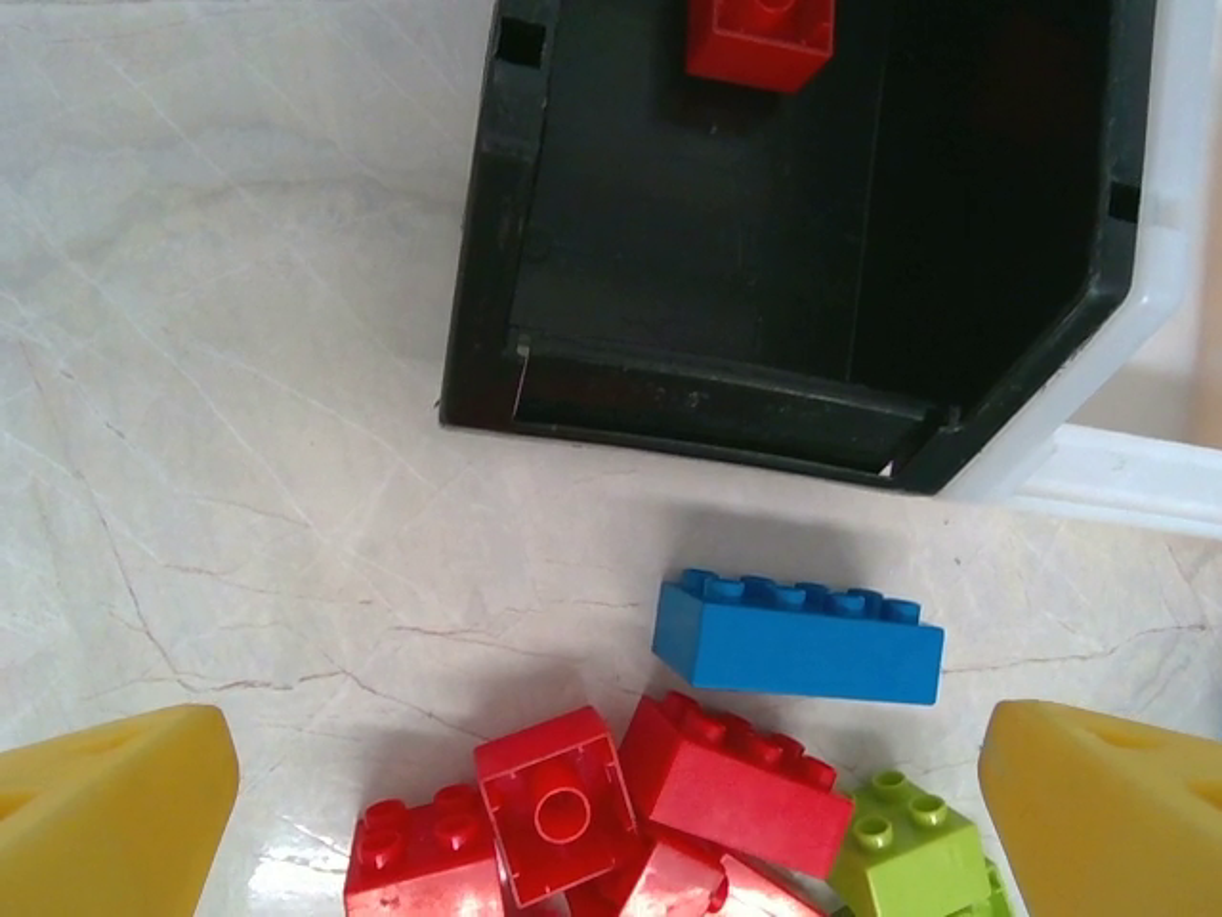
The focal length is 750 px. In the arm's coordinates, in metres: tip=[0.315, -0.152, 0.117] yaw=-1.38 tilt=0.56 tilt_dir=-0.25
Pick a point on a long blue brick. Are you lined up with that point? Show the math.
Long blue brick: pixel (799, 637)
Where the gripper would land: (501, 620)
Offset right in the picture: about 0.064 m
Offset up in the picture: about -0.002 m
Picture right, in the arm's axes = (cos(yaw), sin(yaw)) = (cos(-1.38), sin(-1.38)) = (0.190, -0.982)
Picture up, in the arm's axes = (-sin(yaw), cos(yaw)) = (0.982, 0.190)
Move = offset right * picture right + offset up * picture up = 0.064 * (0.190, -0.982) + (-0.002) * (0.982, 0.190) = (0.010, -0.063) m
New position = tip + move = (0.315, -0.152) + (0.010, -0.063) = (0.325, -0.215) m
Length of the move = sqrt(0.010^2 + (-0.063)^2) = 0.064 m
Lined up (within 0.02 m)? 0.064 >= 0.02, so no
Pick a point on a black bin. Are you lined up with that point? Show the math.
Black bin: pixel (487, 287)
Where the gripper would land: (501, 620)
Offset right in the picture: about -0.009 m
Offset up in the picture: about 0.069 m
Picture right, in the arm's axes = (cos(yaw), sin(yaw)) = (cos(-1.38), sin(-1.38)) = (0.190, -0.982)
Picture up, in the arm's axes = (-sin(yaw), cos(yaw)) = (0.982, 0.190)
Move = offset right * picture right + offset up * picture up = -0.009 * (0.190, -0.982) + 0.069 * (0.982, 0.190) = (0.066, 0.022) m
New position = tip + move = (0.315, -0.152) + (0.066, 0.022) = (0.381, -0.130) m
Length of the move = sqrt(0.066^2 + 0.022^2) = 0.070 m
Lined up (within 0.02 m)? 0.070 >= 0.02, so no
